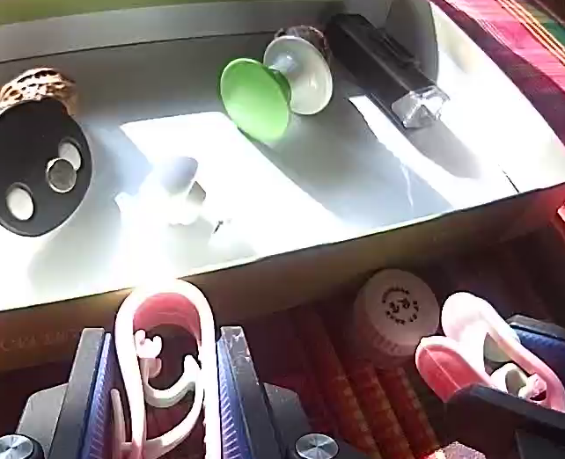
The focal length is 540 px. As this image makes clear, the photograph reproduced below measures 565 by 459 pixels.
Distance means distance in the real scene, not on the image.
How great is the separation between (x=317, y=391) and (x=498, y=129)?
0.489 feet

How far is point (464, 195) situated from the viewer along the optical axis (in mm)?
222

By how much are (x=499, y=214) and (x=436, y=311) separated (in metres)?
0.045

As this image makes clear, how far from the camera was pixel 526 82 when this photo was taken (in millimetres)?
307

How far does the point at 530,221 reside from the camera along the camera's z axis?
20.3 centimetres

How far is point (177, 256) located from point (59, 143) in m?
0.052

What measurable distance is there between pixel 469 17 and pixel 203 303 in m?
0.313

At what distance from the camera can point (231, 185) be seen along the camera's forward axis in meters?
0.194

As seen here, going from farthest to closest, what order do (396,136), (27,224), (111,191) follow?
(396,136), (111,191), (27,224)

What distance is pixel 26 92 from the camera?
16.8 centimetres

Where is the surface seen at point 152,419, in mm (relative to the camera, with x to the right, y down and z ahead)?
(-27, 43, 113)

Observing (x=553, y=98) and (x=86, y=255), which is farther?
(x=553, y=98)

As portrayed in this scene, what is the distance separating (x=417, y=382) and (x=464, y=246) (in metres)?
0.051

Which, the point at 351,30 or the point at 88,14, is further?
the point at 351,30

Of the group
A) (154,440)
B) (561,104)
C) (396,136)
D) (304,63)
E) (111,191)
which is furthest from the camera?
(561,104)

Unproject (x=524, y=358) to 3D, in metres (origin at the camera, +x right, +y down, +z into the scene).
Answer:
(0.067, 0.034, 0.134)

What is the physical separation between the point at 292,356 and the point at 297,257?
38 millimetres

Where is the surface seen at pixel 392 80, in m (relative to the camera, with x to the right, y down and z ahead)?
(0.051, -0.064, 0.231)

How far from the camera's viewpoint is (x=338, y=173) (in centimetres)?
21.1

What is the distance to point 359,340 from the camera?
159 mm

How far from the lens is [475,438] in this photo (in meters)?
0.126

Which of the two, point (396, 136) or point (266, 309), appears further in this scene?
point (396, 136)

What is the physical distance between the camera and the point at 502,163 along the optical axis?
23.4 centimetres
